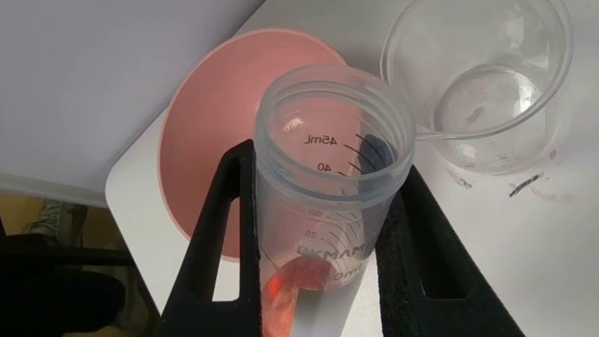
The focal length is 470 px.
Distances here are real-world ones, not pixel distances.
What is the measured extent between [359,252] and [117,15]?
0.972 feet

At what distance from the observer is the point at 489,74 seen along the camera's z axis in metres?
0.314

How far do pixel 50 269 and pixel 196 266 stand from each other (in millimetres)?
1121

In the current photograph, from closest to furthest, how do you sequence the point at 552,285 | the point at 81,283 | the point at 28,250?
1. the point at 552,285
2. the point at 28,250
3. the point at 81,283

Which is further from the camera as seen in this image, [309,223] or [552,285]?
[552,285]

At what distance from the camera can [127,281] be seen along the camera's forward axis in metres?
1.278

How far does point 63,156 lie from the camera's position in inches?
15.87

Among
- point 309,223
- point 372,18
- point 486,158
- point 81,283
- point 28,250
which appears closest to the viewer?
point 309,223

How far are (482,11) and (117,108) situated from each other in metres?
0.293

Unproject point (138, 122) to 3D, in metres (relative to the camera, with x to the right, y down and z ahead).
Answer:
(-0.148, -0.042, 0.427)

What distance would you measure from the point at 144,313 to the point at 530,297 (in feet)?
3.966

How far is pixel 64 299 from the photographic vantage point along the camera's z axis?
1.031m

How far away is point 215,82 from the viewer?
33.6 centimetres

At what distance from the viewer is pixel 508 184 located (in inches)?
11.77

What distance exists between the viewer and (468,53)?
319mm

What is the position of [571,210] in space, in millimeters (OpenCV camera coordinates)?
(157, 24, 282)

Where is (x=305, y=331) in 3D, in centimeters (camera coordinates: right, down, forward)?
(0.1, 4.5, 13.1)

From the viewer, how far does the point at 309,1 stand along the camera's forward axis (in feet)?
1.270

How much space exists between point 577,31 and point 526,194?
0.345 ft

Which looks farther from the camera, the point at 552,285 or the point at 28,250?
the point at 28,250

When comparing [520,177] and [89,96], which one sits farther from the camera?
[89,96]

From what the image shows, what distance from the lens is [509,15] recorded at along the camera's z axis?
248 millimetres

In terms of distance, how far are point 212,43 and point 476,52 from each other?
0.703ft
